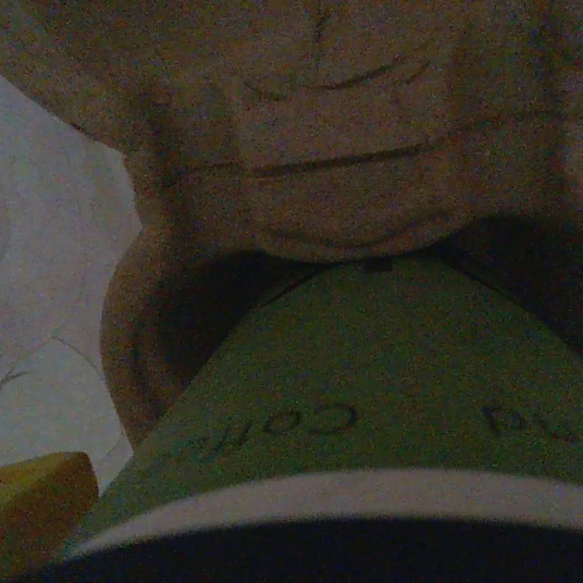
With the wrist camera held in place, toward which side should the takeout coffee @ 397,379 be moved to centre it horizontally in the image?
Left

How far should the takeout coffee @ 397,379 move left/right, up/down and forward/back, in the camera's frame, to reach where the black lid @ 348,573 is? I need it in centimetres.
0.6 cm left, 1.4 cm down, 1.5 cm back

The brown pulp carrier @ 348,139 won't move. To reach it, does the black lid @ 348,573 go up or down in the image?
Up

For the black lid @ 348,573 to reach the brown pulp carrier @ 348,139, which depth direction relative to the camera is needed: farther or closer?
Farther

